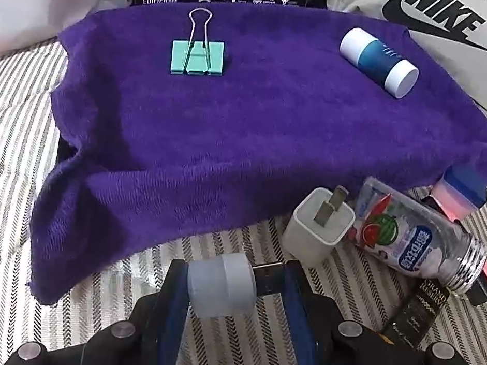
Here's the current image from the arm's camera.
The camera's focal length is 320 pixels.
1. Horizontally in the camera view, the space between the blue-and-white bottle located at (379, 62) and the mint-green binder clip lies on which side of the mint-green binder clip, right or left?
Right.
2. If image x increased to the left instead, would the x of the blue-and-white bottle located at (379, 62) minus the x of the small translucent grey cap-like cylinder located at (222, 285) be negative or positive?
Negative.
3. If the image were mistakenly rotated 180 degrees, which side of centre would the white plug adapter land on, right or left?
Left.
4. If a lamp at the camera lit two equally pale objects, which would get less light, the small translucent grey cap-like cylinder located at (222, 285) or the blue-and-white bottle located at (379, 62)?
The blue-and-white bottle.
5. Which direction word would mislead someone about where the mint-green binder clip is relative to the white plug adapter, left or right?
Right.
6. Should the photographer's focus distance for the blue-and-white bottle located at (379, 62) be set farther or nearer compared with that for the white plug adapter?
Farther.
